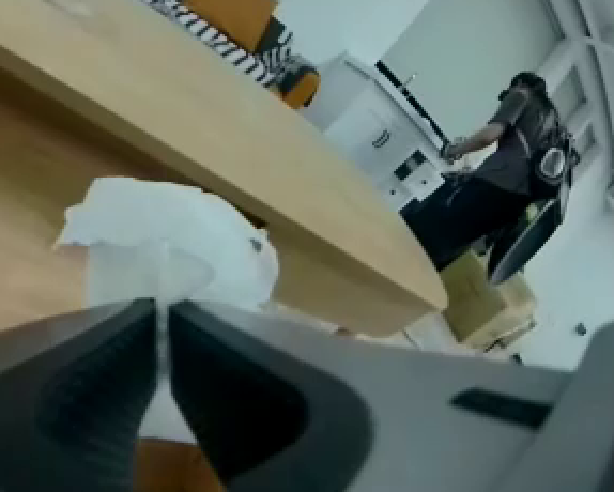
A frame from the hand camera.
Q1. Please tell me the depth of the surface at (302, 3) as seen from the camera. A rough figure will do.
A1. 69 in.

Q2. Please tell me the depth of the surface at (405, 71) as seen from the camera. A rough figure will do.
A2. 98 in.

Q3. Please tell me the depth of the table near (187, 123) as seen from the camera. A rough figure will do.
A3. 10 in.

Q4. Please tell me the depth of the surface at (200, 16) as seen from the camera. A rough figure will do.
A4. 54 in.

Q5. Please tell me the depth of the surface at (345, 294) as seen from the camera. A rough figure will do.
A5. 19 in.

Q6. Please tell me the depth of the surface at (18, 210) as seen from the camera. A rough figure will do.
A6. 7 in.

